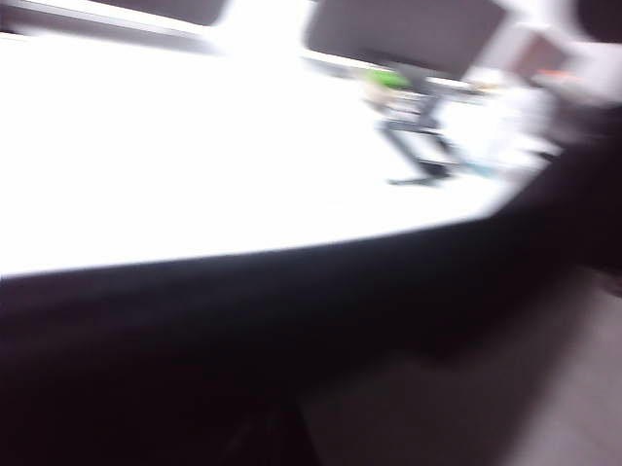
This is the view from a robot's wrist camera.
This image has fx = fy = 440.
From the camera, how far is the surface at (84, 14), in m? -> 0.720
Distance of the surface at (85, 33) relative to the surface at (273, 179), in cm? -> 39.6
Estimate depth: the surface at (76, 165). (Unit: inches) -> 16.9
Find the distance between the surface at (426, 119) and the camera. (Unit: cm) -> 103.0
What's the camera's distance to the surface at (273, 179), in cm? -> 56.0
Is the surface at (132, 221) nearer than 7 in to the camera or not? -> No.
